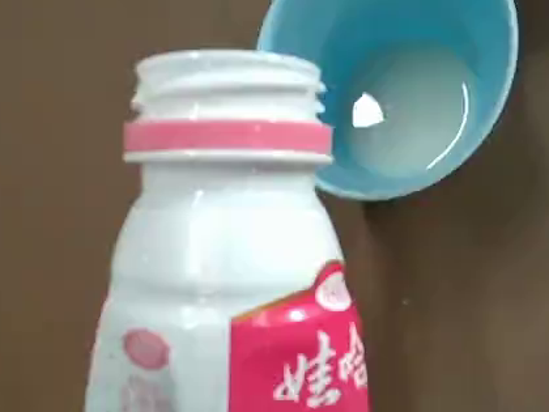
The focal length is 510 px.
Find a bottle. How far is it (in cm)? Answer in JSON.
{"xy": [228, 349], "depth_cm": 8.3}
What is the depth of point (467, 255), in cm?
21.8
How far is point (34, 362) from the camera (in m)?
0.317
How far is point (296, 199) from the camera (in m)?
0.092
